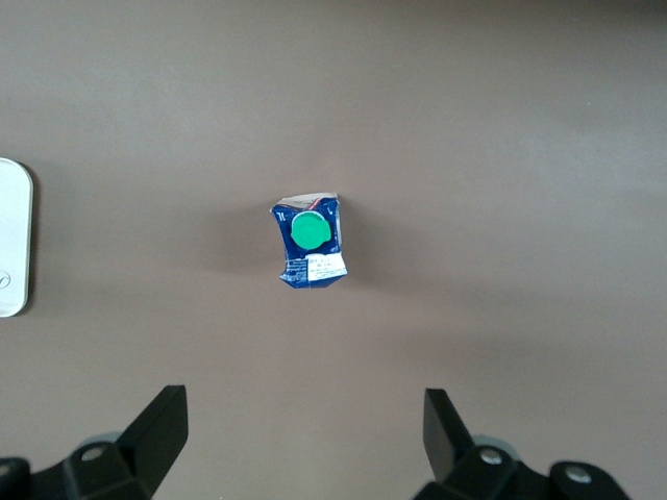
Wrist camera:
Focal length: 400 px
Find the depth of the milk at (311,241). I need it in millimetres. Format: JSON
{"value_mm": 353}

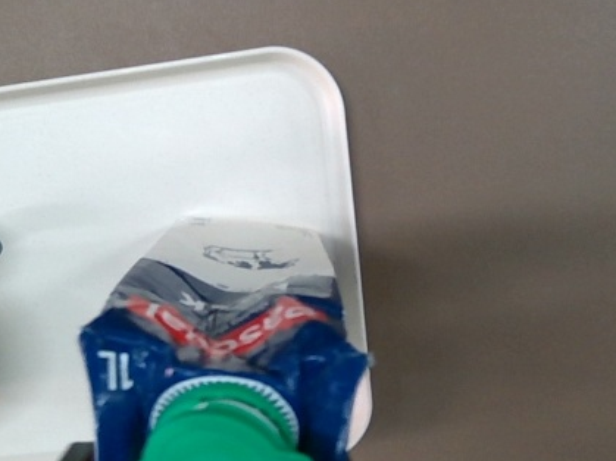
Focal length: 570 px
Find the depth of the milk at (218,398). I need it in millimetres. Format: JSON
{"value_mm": 103}

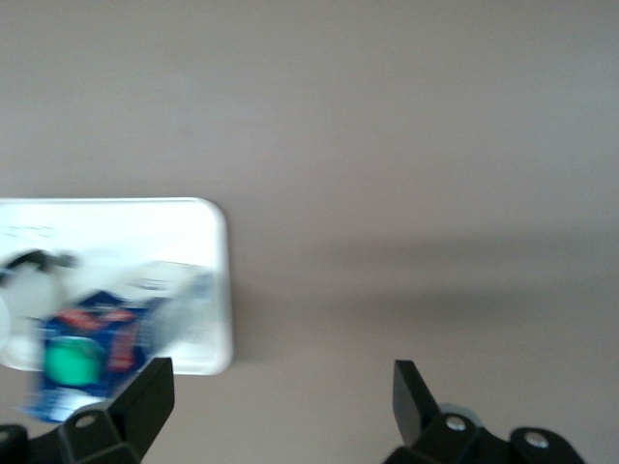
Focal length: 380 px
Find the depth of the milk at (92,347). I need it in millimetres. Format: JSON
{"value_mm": 261}

